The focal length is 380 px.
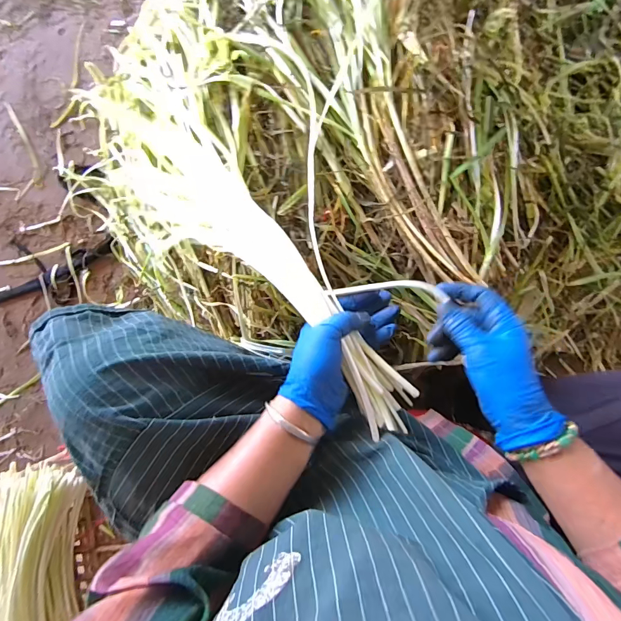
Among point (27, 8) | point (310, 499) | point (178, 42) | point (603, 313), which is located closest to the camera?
point (310, 499)

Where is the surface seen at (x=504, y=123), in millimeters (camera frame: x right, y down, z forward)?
(227, -219, 450)

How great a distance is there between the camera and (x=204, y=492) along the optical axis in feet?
1.035

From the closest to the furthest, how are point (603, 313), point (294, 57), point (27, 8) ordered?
point (294, 57) < point (603, 313) < point (27, 8)

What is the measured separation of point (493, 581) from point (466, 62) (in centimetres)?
48.1

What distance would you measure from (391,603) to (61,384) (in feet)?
1.004

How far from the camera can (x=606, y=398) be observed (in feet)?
1.331

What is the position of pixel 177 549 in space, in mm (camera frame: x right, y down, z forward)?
(-101, 181, 291)

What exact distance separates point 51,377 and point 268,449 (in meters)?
0.209

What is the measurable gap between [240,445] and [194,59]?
1.627 feet

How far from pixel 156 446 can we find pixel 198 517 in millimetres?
78

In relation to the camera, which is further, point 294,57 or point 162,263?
point 162,263

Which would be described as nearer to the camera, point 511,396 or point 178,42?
point 511,396

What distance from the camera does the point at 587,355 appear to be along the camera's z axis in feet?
2.208

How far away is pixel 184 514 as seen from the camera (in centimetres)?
30.7

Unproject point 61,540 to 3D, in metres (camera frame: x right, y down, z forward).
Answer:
(-0.319, 0.295, 0.491)

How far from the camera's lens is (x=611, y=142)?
0.597 metres

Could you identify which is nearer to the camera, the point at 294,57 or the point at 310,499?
the point at 310,499

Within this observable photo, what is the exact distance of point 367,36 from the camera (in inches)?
16.73

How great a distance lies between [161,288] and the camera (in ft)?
2.366

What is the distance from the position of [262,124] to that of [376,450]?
41.1cm

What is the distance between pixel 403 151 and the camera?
1.409ft

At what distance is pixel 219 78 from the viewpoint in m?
0.484
